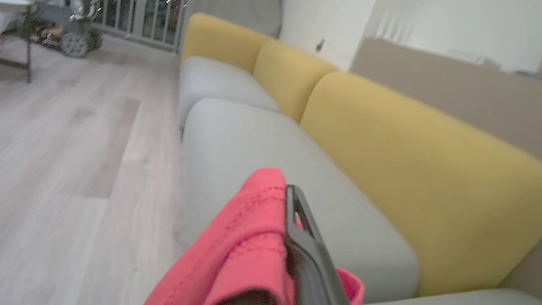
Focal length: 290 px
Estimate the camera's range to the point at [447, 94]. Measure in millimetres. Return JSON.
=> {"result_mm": 1184}
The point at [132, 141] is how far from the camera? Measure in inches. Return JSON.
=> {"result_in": 63.8}
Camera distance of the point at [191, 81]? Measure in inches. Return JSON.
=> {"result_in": 72.5}
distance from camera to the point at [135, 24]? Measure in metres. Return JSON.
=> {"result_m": 3.478}
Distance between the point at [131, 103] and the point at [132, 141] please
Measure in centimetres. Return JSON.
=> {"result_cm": 61.3}
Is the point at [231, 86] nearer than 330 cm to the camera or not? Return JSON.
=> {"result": true}
